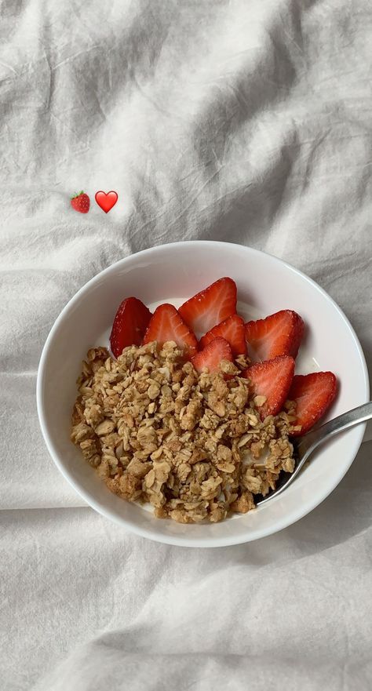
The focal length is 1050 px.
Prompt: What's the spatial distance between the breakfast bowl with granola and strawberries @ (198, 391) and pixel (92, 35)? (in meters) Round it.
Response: 0.23

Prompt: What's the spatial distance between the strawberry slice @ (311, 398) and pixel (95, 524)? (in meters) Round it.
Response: 0.13

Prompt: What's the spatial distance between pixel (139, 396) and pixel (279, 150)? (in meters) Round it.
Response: 0.17

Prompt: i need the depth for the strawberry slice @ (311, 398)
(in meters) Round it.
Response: 0.51

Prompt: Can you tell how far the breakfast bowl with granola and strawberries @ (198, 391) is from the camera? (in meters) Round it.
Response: 0.50

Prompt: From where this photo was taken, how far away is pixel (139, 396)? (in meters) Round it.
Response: 0.50

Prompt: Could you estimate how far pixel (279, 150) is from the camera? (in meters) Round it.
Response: 0.58

